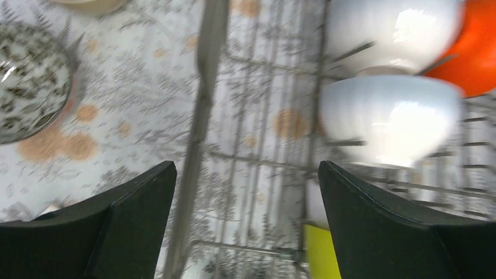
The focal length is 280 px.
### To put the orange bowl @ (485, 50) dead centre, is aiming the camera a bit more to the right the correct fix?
yes

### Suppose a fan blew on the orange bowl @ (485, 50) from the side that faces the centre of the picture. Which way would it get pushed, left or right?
right

